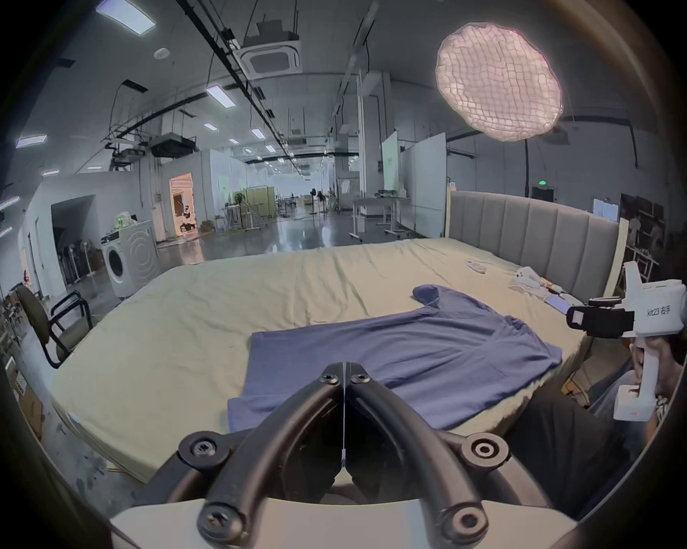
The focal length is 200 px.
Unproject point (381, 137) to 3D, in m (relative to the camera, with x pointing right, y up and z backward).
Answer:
(1.146, 4.230, -5.283)

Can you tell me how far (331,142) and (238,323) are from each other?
7.996 metres

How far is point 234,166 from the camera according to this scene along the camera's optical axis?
6136mm

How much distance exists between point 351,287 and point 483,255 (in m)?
0.797

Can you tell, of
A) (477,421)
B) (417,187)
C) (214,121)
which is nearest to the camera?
(477,421)

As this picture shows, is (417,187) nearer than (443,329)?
No

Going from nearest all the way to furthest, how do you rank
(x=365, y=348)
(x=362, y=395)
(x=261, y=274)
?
(x=362, y=395) → (x=365, y=348) → (x=261, y=274)

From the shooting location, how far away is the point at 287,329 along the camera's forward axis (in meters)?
0.484

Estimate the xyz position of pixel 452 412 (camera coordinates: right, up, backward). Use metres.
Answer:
(0.172, -0.218, -0.247)

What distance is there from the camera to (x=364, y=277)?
0.775m

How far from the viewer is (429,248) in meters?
1.122

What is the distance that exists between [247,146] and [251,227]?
3599mm

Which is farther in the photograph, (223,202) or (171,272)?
(223,202)

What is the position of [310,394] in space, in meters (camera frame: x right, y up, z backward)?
(-0.014, -0.049, -0.074)

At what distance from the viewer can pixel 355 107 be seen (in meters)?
5.406

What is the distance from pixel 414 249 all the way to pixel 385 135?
5950mm

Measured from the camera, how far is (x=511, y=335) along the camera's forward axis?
1.228 feet

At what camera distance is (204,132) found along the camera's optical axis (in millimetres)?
4767

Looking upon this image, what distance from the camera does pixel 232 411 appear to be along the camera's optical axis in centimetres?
26.0

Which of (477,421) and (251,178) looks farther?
(251,178)

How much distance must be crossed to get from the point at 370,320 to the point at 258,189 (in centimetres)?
701.0

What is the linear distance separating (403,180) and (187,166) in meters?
6.845

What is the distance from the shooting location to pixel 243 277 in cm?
81.1
